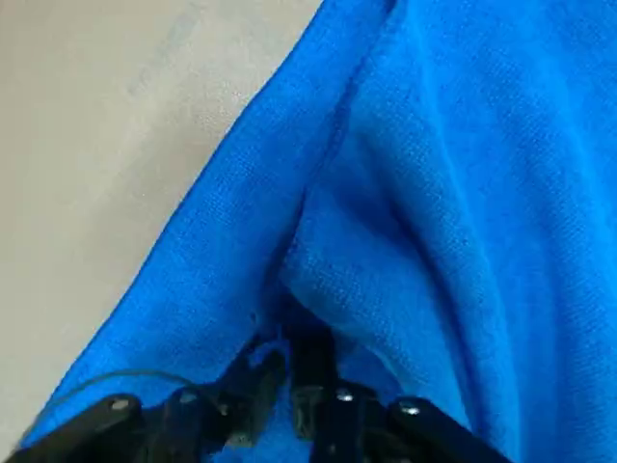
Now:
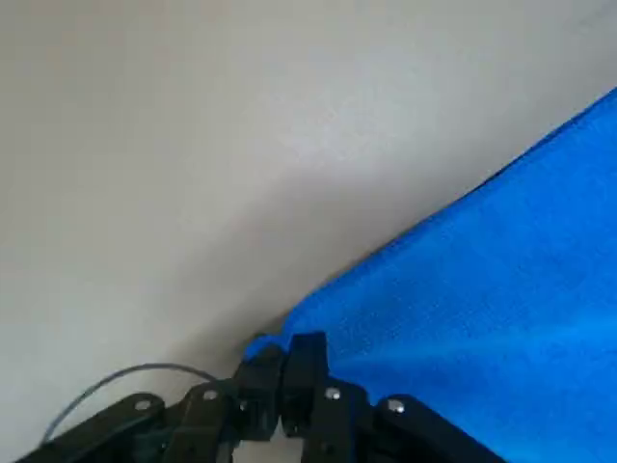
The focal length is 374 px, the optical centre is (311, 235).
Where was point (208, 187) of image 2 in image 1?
out of view
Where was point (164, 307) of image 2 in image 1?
out of view
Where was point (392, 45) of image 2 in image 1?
out of view
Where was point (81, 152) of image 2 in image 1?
out of view
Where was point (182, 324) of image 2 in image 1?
out of view
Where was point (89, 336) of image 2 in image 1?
out of view
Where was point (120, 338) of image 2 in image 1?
out of view
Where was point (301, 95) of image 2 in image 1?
out of view
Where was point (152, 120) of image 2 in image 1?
out of view
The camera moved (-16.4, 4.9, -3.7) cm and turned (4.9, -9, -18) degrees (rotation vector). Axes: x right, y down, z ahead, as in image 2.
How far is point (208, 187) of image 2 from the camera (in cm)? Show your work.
Match in image 1: out of view, so can't triangulate
Estimated depth ~ 22.2 cm
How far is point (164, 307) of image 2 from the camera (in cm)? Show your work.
Match in image 1: out of view, so can't triangulate
Estimated depth ~ 23.3 cm
